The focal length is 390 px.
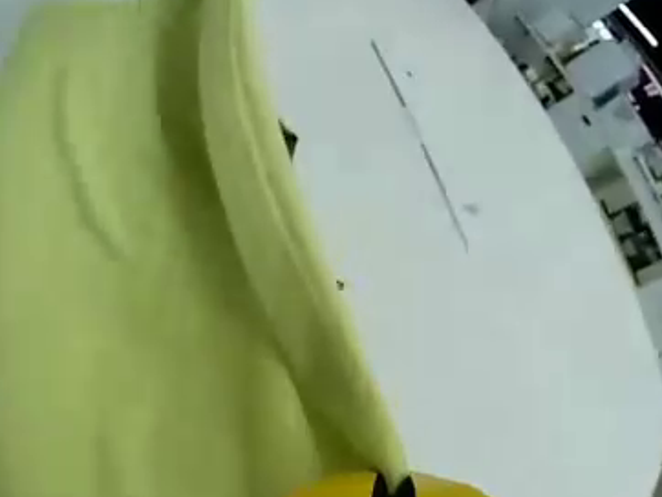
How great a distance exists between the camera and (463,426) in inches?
9.34

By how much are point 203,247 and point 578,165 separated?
2.269 metres

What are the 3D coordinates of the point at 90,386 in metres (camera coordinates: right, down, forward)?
(-0.098, 0.051, 0.127)

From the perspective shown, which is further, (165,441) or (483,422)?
(483,422)

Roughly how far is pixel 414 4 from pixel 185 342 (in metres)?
0.751

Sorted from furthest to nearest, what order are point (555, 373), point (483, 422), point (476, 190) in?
point (476, 190) → point (555, 373) → point (483, 422)

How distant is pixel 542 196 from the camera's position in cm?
51.9

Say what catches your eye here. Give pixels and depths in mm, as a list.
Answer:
- strip (421,152): 369 mm
- garment (130,317): 146 mm

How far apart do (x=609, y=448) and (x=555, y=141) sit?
2.159ft

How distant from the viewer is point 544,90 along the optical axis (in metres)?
2.565

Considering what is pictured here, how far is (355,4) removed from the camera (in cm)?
47.9

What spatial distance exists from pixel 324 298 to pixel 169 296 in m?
0.070

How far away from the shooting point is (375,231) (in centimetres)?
27.9

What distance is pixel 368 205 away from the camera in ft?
0.947

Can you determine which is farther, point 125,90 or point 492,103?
point 492,103

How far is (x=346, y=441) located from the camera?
0.380 feet

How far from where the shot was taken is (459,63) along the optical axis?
1.951 feet

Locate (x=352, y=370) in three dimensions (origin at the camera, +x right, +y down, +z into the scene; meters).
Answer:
(0.006, 0.040, 0.122)
